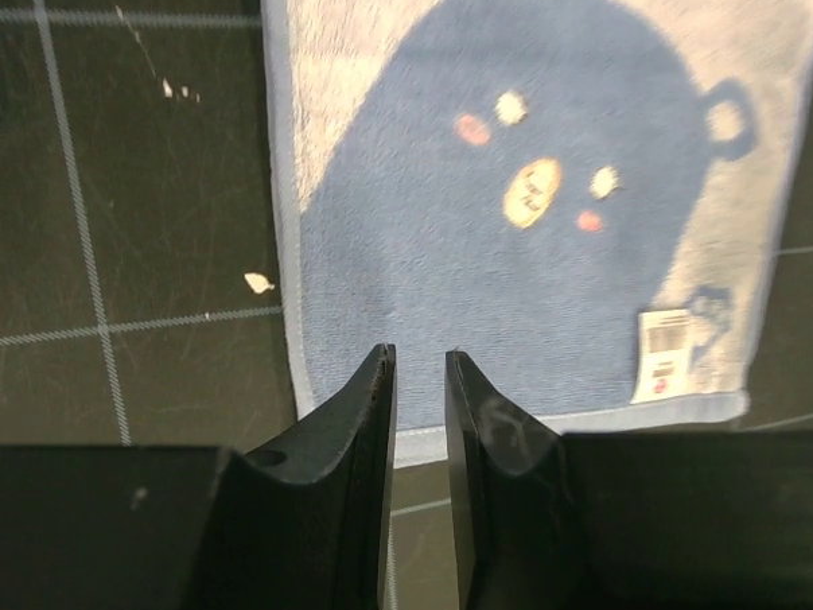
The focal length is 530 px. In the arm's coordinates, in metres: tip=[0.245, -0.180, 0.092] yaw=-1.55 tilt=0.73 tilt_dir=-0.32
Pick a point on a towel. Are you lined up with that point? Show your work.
Towel: pixel (533, 167)
Spot straight below the gripper: (365, 305)
Gap right in the picture ≈ 0.076 m
Gap up in the picture ≈ 0.059 m
Picture right, in the arm's axes = (cos(yaw), sin(yaw)) = (cos(-1.55), sin(-1.55)) = (0.021, -1.000)
Picture up, in the arm's axes = (-sin(yaw), cos(yaw)) = (1.000, 0.021)
Move = gap right * picture right + gap up * picture up = 0.076 * (0.021, -1.000) + 0.059 * (1.000, 0.021) = (0.061, -0.075) m
Goal = tip + move = (0.245, -0.180) + (0.061, -0.075) = (0.306, -0.255) m
Length of the move = sqrt(0.061^2 + (-0.075)^2) = 0.097 m
Lined up (within 0.02 m)? 0.097 >= 0.02, so no
